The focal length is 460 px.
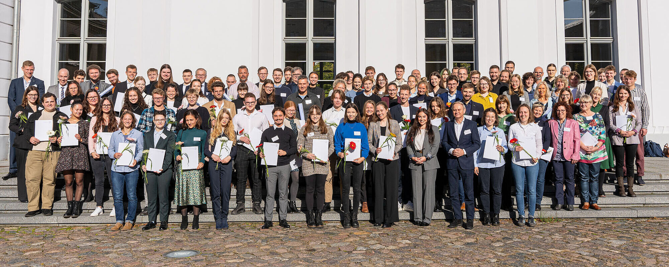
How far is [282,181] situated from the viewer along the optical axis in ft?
20.5

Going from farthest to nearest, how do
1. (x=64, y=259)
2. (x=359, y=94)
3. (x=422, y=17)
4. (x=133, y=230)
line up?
1. (x=422, y=17)
2. (x=359, y=94)
3. (x=133, y=230)
4. (x=64, y=259)

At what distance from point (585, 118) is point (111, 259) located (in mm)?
6523

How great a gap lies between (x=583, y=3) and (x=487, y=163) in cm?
758

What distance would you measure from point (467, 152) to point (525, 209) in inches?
52.3

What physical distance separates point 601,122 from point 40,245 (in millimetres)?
7653

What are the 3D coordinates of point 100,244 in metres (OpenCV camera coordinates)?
(-2.73, 1.29, 5.35)

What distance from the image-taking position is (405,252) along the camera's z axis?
4879mm

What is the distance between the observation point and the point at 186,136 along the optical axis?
6168 millimetres

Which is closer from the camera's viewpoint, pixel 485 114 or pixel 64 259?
pixel 64 259

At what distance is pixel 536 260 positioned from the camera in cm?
456

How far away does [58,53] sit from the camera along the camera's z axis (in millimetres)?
11125

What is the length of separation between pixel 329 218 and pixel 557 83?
4360mm

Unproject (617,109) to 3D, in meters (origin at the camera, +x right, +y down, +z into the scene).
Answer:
(4.35, -0.37, 7.04)

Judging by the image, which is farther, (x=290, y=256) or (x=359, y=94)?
(x=359, y=94)

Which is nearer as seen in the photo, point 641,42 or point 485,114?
point 485,114

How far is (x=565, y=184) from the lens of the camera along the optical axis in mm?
6645

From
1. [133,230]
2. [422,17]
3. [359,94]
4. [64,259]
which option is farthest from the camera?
[422,17]

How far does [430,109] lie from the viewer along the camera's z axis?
6.65 meters

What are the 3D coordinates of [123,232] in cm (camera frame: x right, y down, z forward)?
(-276, 129, 600)

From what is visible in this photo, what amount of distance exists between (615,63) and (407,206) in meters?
7.88

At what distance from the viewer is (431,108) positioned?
21.8 ft

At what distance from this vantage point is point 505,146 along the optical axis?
6.30 metres
